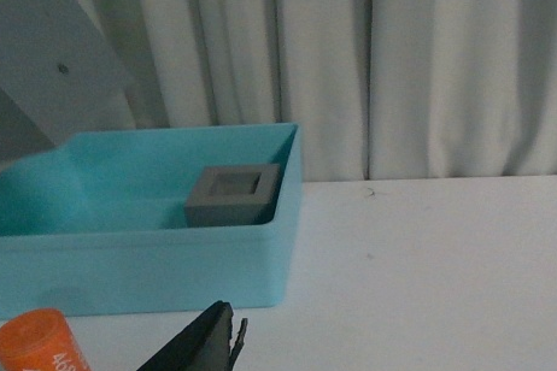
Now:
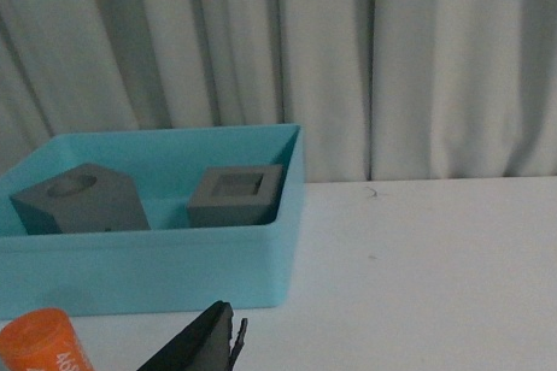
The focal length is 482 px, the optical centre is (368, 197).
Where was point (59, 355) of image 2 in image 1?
[56, 356]
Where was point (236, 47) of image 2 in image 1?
[234, 46]
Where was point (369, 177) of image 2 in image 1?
[367, 176]
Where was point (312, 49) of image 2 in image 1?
[310, 48]
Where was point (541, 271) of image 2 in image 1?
[541, 270]
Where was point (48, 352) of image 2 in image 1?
[45, 352]
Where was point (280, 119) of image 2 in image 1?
[277, 119]
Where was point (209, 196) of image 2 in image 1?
[206, 196]
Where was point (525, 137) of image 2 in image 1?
[523, 136]
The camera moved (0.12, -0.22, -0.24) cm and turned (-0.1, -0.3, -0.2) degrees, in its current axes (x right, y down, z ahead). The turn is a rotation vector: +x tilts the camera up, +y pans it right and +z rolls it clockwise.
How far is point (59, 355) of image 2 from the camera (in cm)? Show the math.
Match in image 1: (56, 356)
Lens distortion: small
Without the rotation = (56, 356) rotated by (0.1, 0.3, 0.2) degrees = (59, 353)
Shift in y = 353 − 355 = -2 px, too small to triangulate
Estimated depth ≈ 34.9 cm
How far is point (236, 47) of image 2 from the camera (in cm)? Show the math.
Match in image 1: (234, 46)
Lens distortion: small
Without the rotation = (234, 46) rotated by (0.1, 0.3, 0.2) degrees = (237, 45)
Shift in y = 45 − 47 = -2 px, too small to triangulate
Estimated depth ≈ 57.6 cm
